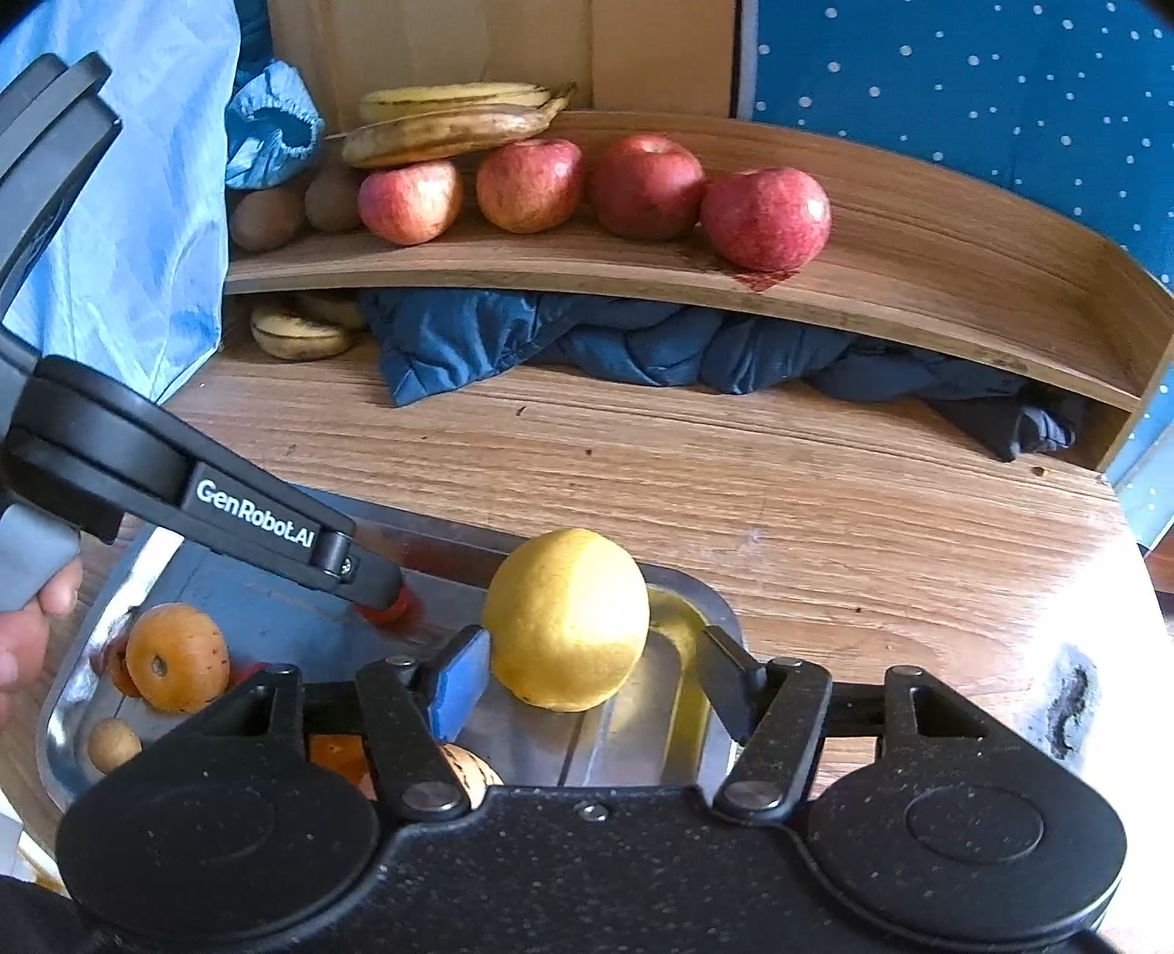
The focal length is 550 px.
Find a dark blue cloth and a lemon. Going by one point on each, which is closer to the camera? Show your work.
Dark blue cloth: pixel (442, 339), depth ≈ 29.8 cm
Lemon: pixel (564, 614), depth ≈ 15.8 cm
Depths: 15.8 < 29.8
Closer to the camera: lemon
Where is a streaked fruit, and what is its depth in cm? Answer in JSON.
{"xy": [287, 336], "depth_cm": 31.8}
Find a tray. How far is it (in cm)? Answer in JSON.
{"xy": [658, 733], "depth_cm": 18.1}
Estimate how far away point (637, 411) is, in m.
0.292
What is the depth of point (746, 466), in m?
0.264
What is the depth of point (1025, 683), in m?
0.178
